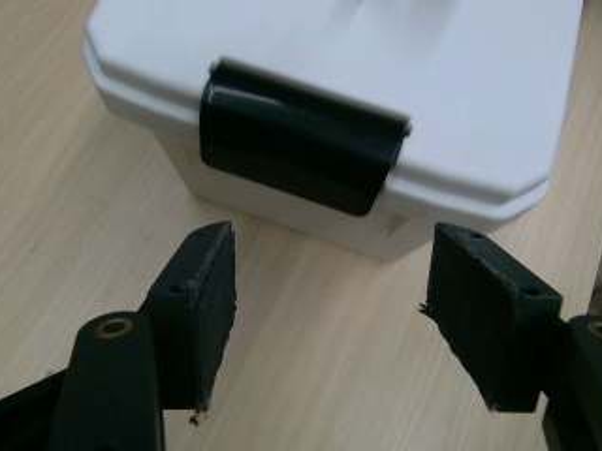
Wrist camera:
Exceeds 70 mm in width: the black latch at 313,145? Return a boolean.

false

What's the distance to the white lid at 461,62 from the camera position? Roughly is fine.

That's 14 cm.

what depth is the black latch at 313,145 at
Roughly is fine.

Looks like 13 cm.

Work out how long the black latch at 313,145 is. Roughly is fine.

around 6 cm

